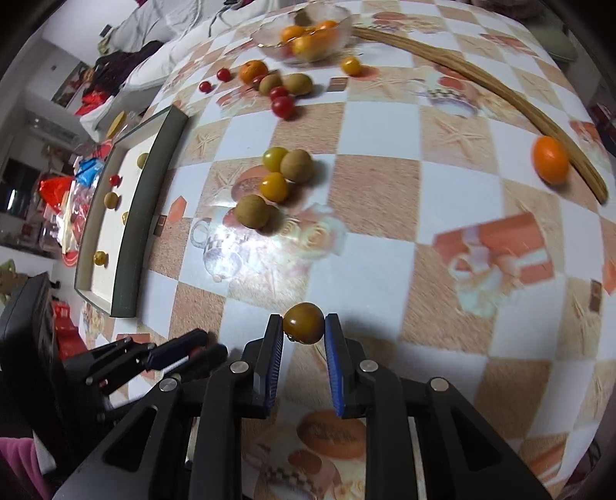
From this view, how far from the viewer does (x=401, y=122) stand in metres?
0.16

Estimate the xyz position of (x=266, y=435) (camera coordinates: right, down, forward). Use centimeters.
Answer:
(-2.8, 13.4, 14.7)

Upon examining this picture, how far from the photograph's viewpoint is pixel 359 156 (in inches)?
6.48

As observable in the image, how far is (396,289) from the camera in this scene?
14.0 cm

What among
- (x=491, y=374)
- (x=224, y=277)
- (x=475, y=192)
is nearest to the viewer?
(x=491, y=374)

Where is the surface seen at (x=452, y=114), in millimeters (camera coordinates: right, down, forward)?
(127, -125, 141)

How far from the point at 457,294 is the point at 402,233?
54mm

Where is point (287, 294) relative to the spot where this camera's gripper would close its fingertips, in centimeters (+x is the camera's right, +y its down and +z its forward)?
(-1.1, -1.4, 3.6)

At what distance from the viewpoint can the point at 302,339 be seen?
116mm

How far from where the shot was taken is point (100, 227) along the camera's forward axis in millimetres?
315

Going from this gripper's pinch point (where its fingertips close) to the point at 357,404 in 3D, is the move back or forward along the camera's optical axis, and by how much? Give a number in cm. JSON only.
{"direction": "back", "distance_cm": 6.6}

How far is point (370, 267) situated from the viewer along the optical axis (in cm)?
14.8

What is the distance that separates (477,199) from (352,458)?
20.2 centimetres

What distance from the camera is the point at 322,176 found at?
173 mm

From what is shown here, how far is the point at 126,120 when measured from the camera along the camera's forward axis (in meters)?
0.51

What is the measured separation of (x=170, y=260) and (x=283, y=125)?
6.93 inches

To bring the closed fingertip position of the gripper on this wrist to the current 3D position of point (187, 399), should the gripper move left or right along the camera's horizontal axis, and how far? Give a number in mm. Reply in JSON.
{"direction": "left", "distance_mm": 40}

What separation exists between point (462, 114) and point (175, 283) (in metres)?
0.31

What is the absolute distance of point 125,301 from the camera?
0.710ft

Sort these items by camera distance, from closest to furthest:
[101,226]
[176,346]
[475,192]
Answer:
1. [475,192]
2. [176,346]
3. [101,226]

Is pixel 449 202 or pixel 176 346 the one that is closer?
pixel 449 202

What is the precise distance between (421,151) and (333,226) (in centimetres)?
9.1

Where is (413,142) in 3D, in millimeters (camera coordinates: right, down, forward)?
(86, -93, 151)

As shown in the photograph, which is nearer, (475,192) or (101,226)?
(475,192)

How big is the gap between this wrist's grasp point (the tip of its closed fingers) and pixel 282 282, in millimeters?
48

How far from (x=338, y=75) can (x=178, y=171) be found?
215 mm

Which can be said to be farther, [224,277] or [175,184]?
[175,184]
